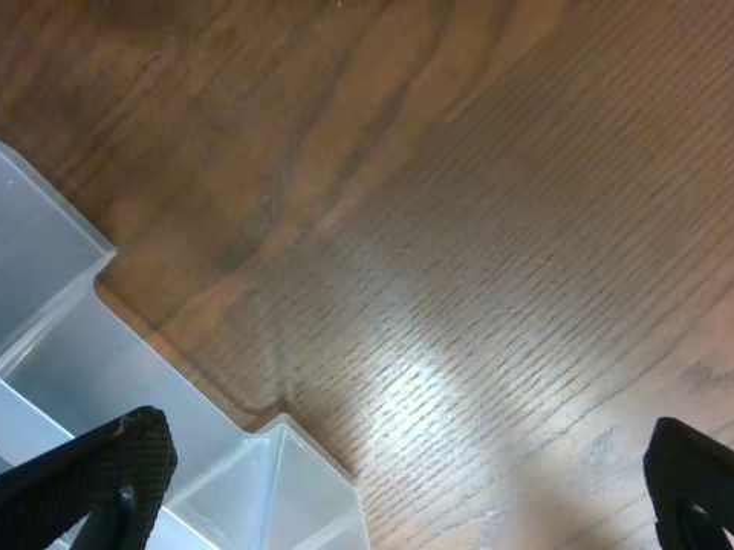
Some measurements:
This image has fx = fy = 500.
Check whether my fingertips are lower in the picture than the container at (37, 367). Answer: Yes.
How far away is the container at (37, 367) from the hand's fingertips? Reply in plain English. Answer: Measured from the fingertips, the container is 197 mm away.
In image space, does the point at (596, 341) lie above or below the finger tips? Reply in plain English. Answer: In the photo, the point at (596, 341) is above the finger tips.
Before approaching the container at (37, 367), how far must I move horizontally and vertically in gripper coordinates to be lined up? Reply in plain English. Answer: The sideways and vertical offset from the gripper's axis to the container at (37, 367) is 158 mm to the left and 54 mm down.
